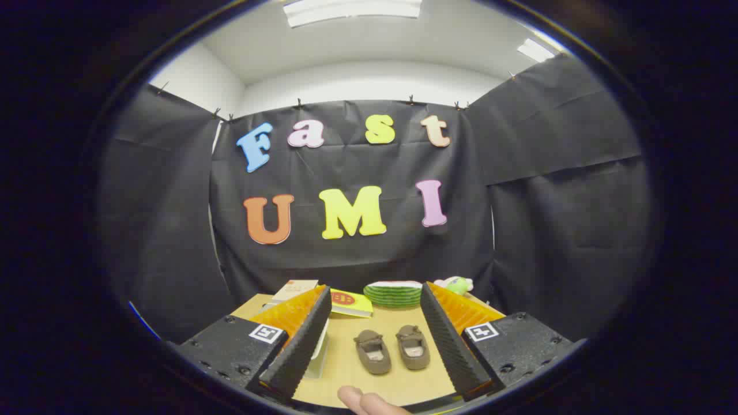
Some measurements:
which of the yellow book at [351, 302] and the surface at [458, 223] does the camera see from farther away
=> The surface at [458, 223].
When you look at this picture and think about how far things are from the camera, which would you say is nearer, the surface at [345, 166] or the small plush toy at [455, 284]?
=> The small plush toy at [455, 284].
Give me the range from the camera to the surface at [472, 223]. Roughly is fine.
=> ~1011 mm.
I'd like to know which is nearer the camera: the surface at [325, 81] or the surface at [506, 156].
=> The surface at [506, 156].
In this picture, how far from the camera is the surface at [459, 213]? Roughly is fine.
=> ~1028 mm.
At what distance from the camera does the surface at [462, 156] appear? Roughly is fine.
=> ~1049 mm.
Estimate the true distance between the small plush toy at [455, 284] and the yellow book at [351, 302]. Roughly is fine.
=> ~452 mm.
